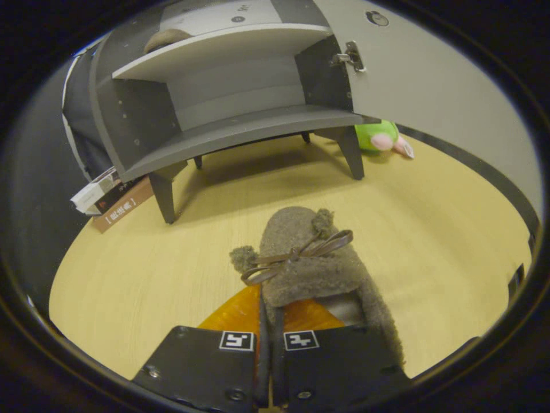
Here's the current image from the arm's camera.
1. Along the viewing direction, how far away is the grey shoe cabinet near <215, 91>?
A) 0.078m
B) 0.163m
C) 0.341m
D) 0.037m
C
2. When you look at this photo, can you tell me which of the two, the surface at <247, 133> or the surface at <293, 141>, is positioned farther away from the camera that took it?
A) the surface at <293, 141>
B) the surface at <247, 133>
A
3. Estimate the camera's range to the surface at <213, 109>.
A) 0.212m
B) 0.122m
C) 0.642m
D) 0.369m
D
